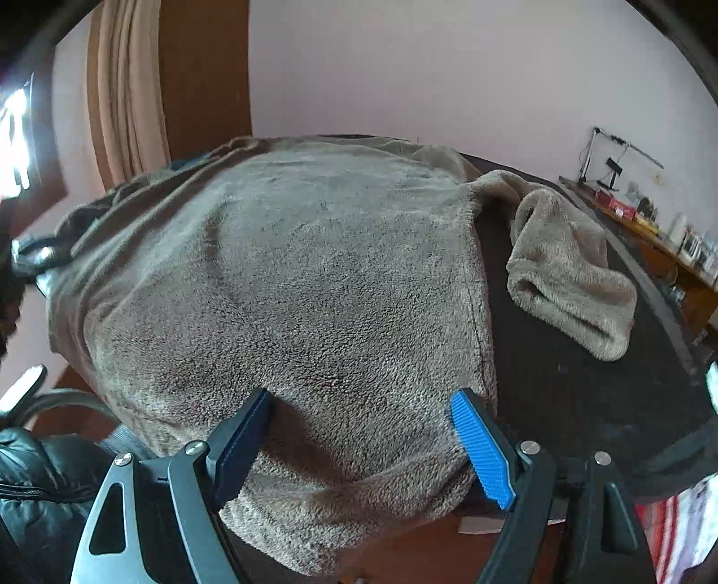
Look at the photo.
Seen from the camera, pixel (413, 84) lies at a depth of 121.8 cm.
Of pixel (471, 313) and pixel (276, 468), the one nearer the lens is pixel (276, 468).
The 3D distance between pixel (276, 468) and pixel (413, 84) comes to 184.7 cm.
